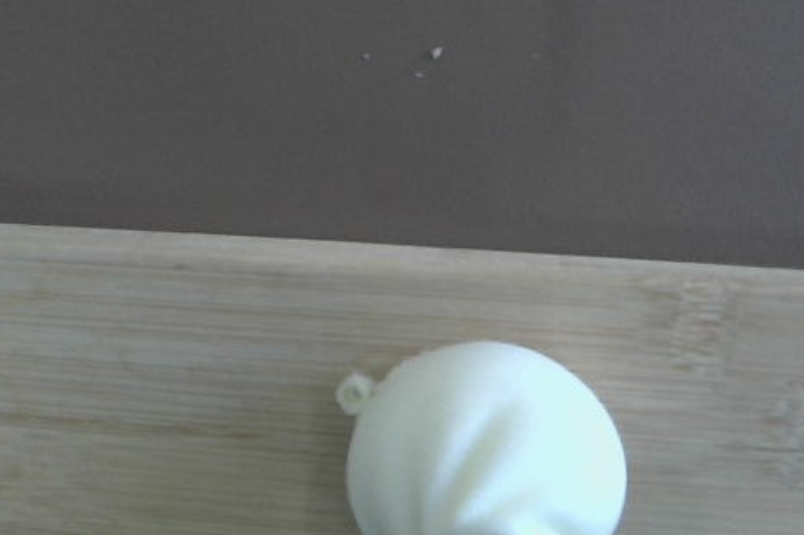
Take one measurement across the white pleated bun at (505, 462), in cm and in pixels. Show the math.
True span ~ 5.2 cm
Opposite edges: (346, 462), (626, 462)
Span in pixels = 626 - 346 = 280 px
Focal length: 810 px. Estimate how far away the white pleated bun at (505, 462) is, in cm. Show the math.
Distance = focal length * true span / span in pixels = 810 * 5.2 / 280 = 15.0 cm
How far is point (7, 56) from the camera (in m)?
0.184
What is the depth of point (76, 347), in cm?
17.1
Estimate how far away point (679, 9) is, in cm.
17.4
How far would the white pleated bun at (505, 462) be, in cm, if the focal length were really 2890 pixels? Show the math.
Distance = focal length * true span / span in pixels = 2890 * 5.2 / 280 = 53.7 cm
